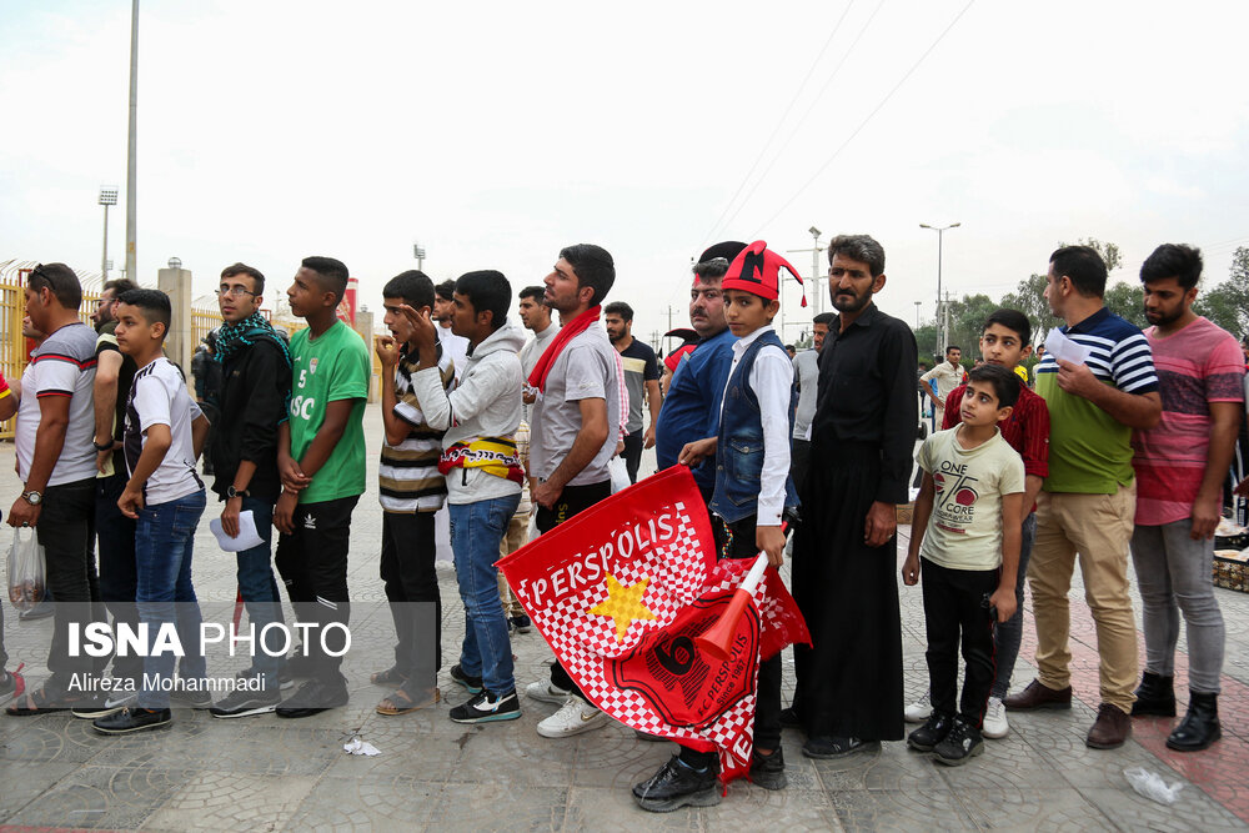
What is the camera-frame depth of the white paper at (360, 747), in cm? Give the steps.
Edge pixels: (343, 748), (380, 752)
True span across the line of sight ≈ 15.1 cm
Span in pixels = √((380 − 343)² + (752 − 748)²) = 37 px
Focal length ≈ 830 px
Distance from the camera = focal length × true span ÷ span in pixels = 830 × 15.1 ÷ 37 = 338.7 cm
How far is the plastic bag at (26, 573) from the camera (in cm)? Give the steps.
Edge pixels: (26, 525), (26, 611)
True span across the line of sight ≈ 39.1 cm
Span in pixels = 611 − 525 = 86 px
Distance from the camera = focal length × true span ÷ span in pixels = 830 × 39.1 ÷ 86 = 377.4 cm
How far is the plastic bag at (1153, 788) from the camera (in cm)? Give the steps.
Edge pixels: (1123, 773), (1179, 795)
True span across the line of sight ≈ 21.7 cm
Span in pixels = √((1179 − 1123)² + (795 − 773)²) = 60 px
Distance from the camera = focal length × true span ÷ span in pixels = 830 × 21.7 ÷ 60 = 300.2 cm
